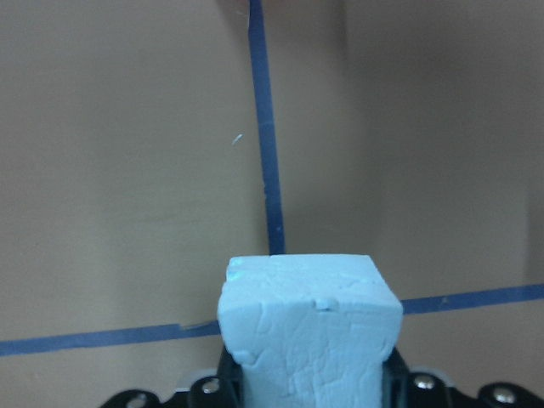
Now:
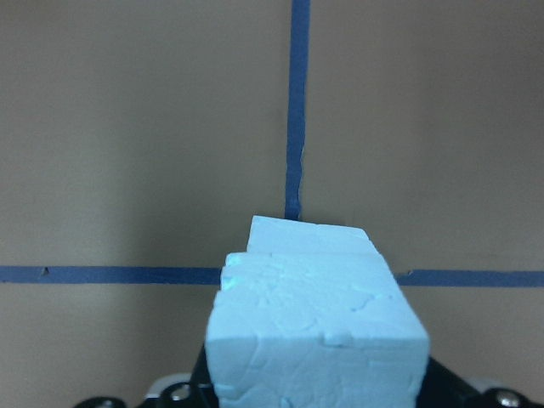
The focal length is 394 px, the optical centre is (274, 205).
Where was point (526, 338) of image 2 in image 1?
out of view
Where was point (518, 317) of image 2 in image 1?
out of view
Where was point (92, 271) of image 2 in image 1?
[487, 294]
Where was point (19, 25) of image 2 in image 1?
[416, 82]
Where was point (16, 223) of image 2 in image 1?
[418, 259]
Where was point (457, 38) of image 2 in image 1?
out of view
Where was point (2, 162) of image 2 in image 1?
[404, 206]
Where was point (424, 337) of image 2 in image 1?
moved
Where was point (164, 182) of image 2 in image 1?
out of view
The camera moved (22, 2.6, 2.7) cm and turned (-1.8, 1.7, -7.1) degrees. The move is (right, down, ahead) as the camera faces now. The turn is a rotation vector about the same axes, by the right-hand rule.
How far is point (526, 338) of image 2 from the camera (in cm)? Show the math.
Match in image 1: out of view, so can't triangulate
Depth by eye ≈ 23.6 cm
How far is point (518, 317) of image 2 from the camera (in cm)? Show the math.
Match in image 1: out of view, so can't triangulate
Depth by eye ≈ 23.4 cm
